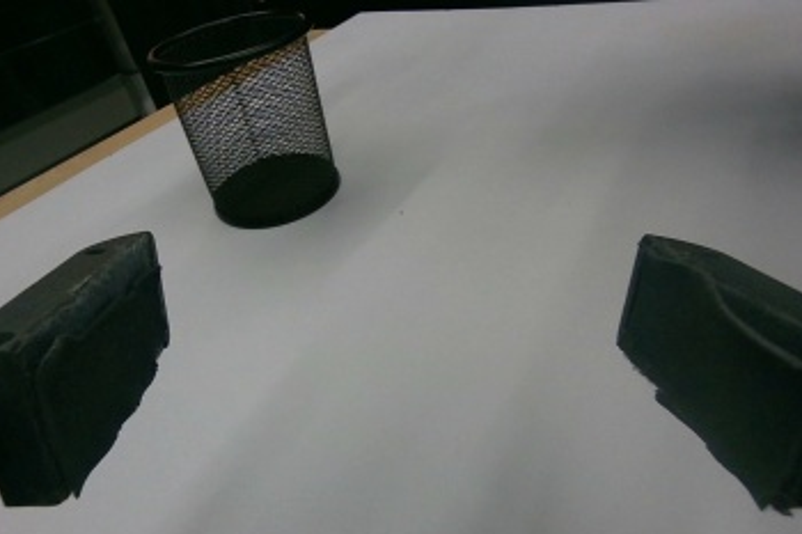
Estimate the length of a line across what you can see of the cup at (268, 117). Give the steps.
Real size ≈ 7.6 cm
Edges: (187, 134), (322, 107)
Size in pixels = √((322 - 187)² + (134 - 107)²) = 138 px
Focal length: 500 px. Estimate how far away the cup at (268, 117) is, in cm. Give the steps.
Distance from the camera = focal length · real size / size in pixels = 500 · 7.6 / 138 = 27.5 cm
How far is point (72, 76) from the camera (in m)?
1.64
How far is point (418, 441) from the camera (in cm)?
17.0
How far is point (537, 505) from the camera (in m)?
0.15
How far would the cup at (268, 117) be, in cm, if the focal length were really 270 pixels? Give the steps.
Distance from the camera = focal length · real size / size in pixels = 270 · 7.6 / 138 = 14.9 cm
